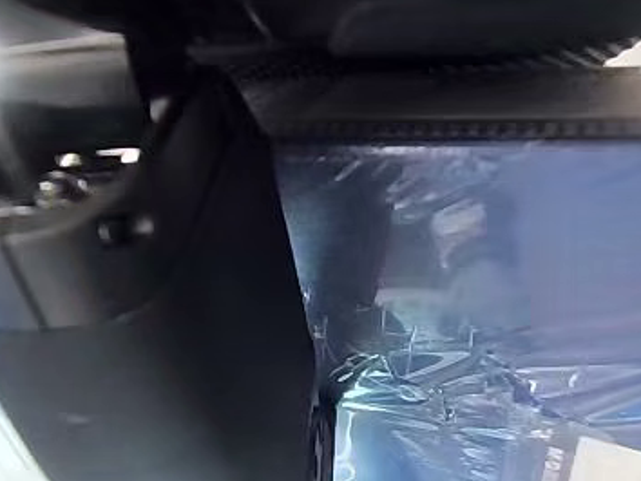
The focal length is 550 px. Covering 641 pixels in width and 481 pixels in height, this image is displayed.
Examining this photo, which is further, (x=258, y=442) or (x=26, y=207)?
(x=258, y=442)

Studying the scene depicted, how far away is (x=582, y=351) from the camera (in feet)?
0.271

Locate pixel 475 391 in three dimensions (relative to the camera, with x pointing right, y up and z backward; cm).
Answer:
(3.2, -3.1, -11.0)

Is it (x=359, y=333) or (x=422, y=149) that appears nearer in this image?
(x=422, y=149)

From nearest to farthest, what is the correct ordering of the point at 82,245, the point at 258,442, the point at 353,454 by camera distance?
the point at 82,245 → the point at 258,442 → the point at 353,454

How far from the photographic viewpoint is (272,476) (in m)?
0.085

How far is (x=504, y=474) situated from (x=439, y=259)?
0.245 feet

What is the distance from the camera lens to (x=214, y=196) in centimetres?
6.6

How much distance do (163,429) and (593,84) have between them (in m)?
0.067

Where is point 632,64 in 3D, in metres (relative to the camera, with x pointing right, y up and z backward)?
(0.043, 0.024, -0.072)

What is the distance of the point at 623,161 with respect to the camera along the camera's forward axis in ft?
0.202

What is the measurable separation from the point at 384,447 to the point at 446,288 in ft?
0.186

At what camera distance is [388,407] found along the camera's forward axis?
11.1 cm

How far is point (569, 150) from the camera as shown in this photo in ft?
0.215

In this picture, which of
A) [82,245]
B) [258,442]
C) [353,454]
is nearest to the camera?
[82,245]

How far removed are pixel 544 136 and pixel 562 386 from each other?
54 millimetres

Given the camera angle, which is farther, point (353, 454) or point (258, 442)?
point (353, 454)

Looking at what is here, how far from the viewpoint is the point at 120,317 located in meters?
0.058

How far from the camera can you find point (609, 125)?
6.3cm

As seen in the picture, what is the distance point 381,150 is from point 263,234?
1.9cm

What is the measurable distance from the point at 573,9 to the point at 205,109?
0.043 metres

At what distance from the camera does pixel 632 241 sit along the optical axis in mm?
63

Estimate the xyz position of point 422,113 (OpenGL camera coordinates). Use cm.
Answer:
(1.4, 1.7, -7.4)
